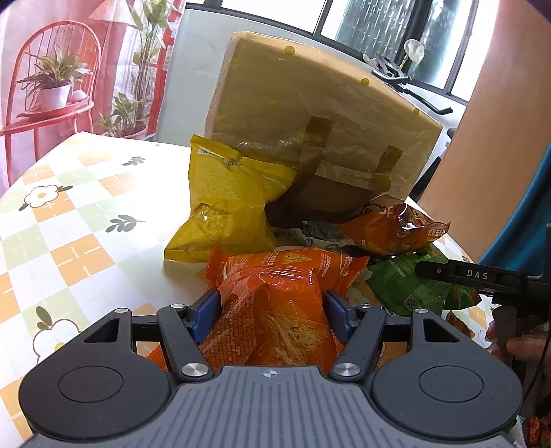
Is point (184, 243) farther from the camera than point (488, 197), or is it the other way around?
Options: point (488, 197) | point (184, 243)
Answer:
point (488, 197)
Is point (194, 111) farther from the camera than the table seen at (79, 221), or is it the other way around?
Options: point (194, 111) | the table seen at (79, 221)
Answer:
point (194, 111)
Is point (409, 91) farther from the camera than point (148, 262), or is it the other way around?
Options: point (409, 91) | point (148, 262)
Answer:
point (409, 91)
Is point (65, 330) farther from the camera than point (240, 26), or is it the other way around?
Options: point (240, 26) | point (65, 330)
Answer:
point (240, 26)
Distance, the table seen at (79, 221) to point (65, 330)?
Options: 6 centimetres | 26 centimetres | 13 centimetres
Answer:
13 centimetres
